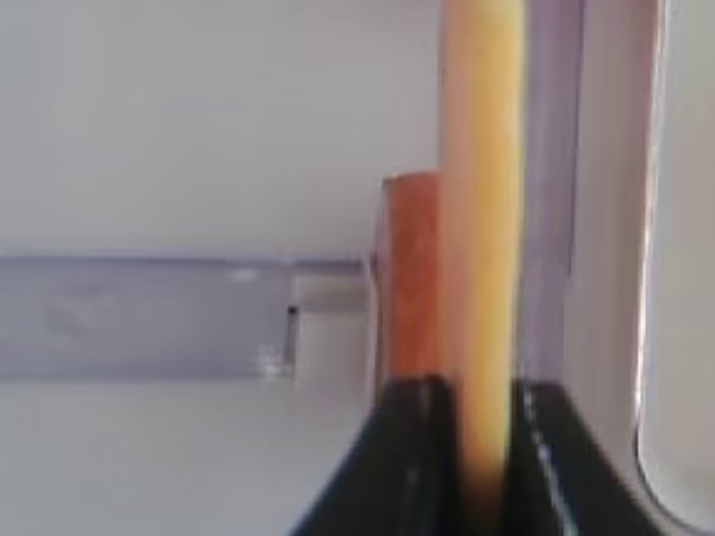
Q: Now find how far the surface at [202, 398] is from the surface at [43, 78].
A: approximately 9.5 cm
Q: Please tell me the depth of the surface at [202, 398] as seen from the camera.
A: approximately 33.9 cm
Q: Let me know the depth of the surface at [701, 415].
A: approximately 34.8 cm
Q: Need the closer of the surface at [453, 413] and the surface at [43, 78] to the camera.
A: the surface at [453, 413]
